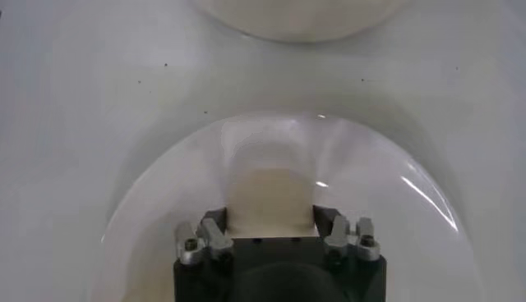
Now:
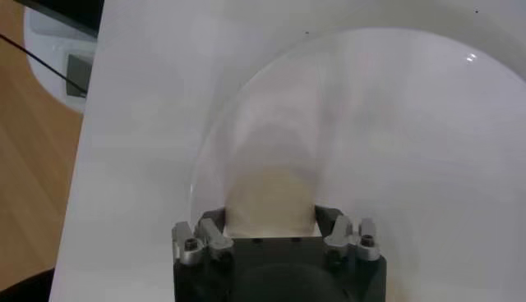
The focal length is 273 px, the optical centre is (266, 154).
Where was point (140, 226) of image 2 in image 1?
out of view
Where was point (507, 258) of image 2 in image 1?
out of view
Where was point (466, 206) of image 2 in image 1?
hidden
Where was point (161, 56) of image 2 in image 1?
[58, 143]
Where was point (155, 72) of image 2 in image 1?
[52, 161]
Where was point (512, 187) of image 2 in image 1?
[418, 241]
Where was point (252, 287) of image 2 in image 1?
on the gripper
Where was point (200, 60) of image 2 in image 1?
[101, 144]
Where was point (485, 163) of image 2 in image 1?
[392, 221]
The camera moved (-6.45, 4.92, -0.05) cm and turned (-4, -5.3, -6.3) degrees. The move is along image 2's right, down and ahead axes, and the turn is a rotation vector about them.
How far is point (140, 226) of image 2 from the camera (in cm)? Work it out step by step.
Same point in image 1: out of view, so can't triangulate
Estimated depth ≈ 26.2 cm
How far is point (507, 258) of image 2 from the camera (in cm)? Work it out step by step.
Same point in image 1: out of view, so can't triangulate
Estimated depth ≈ 23.6 cm
